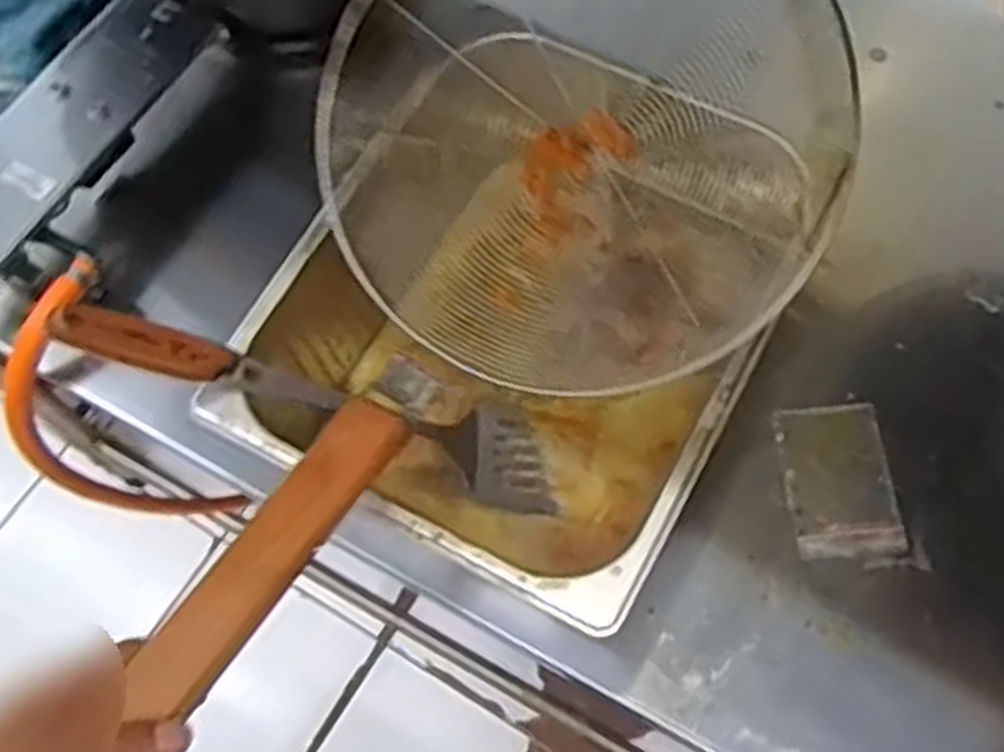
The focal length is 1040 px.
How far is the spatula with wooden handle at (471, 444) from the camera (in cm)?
59.6
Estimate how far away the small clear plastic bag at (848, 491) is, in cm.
68.5
